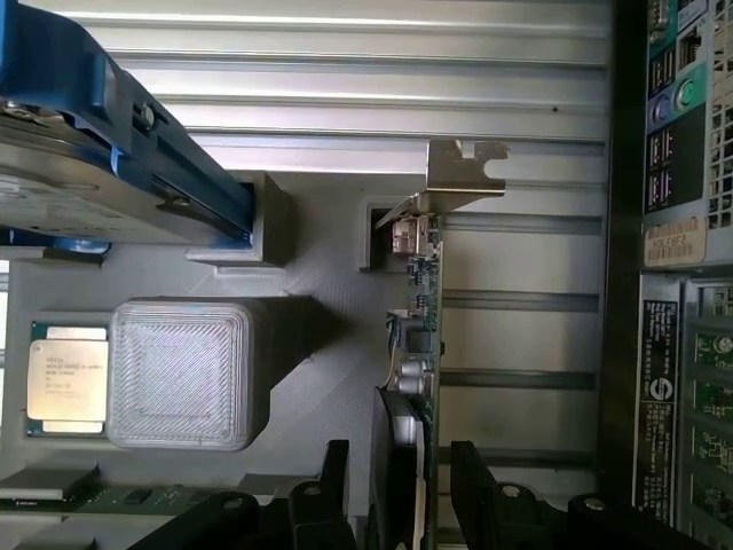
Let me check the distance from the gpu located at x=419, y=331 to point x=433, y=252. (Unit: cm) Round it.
approx. 3 cm
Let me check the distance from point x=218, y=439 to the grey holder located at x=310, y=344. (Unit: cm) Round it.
approx. 14 cm
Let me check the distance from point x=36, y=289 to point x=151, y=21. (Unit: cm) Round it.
approx. 15 cm
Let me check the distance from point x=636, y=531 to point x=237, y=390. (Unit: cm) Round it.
approx. 8 cm
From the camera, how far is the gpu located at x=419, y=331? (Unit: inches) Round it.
approx. 6 in
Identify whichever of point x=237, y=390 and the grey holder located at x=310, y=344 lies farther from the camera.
the grey holder located at x=310, y=344
